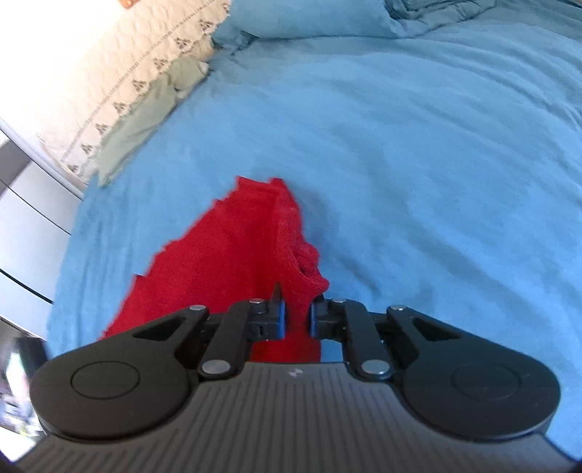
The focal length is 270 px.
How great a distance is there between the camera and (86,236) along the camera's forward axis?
22.39 inches

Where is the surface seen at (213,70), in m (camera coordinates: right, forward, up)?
(-0.300, 0.842, 0.580)

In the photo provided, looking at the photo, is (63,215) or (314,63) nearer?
(314,63)

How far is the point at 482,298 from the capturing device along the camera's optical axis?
0.395ft

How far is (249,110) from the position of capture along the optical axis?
1.384ft

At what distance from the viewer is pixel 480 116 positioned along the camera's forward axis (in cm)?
18.3

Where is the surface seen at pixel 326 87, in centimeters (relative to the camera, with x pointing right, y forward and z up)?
(4.2, 33.3, 19.3)

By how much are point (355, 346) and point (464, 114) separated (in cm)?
22.9

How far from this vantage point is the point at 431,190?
0.580ft

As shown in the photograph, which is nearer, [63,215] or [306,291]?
[306,291]

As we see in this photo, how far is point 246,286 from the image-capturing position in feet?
0.60

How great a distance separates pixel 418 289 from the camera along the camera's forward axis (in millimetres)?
145

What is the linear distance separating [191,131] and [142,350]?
0.56 metres

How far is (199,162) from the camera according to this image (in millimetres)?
403

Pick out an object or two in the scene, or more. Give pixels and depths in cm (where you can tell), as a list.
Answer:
- patterned pillow (109, 83): 99.8 cm
- red sweater (225, 262)
- pale green cloth (145, 120): 85.5 cm

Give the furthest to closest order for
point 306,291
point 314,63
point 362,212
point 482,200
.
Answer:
1. point 314,63
2. point 362,212
3. point 482,200
4. point 306,291

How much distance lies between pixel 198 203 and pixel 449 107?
1.004ft

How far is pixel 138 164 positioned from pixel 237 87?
0.34 meters
